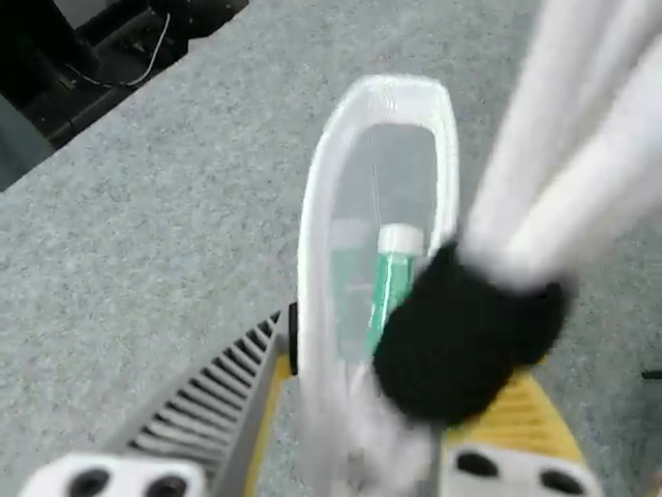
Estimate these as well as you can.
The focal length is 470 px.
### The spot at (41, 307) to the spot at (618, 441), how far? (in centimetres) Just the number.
41.0

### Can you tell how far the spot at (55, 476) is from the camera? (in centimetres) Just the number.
7.0

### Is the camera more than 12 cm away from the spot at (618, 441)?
yes

